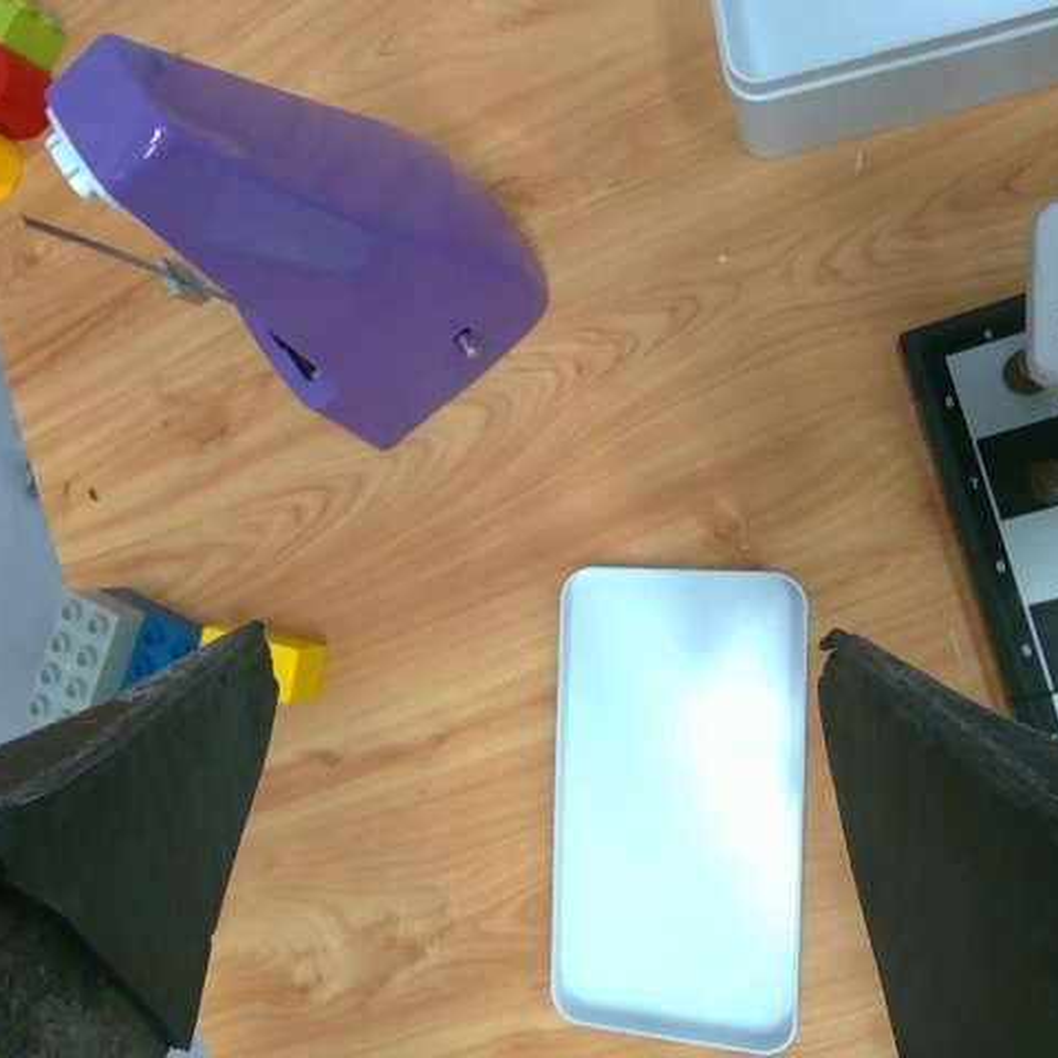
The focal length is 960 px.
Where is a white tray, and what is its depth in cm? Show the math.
Position in the image: (684, 693)
Endpoints: (557, 805), (804, 813)
Apparent span = sqrt((804 - 557)^2 + (813 - 805)^2) = 247 px
Physical span ≈ 10.1 cm
Depth = focal length * physical span / apparent span = 960 * 10.1 / 247 = 39.3 cm
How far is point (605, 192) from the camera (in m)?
0.409
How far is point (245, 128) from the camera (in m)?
0.268
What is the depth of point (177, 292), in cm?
43.6
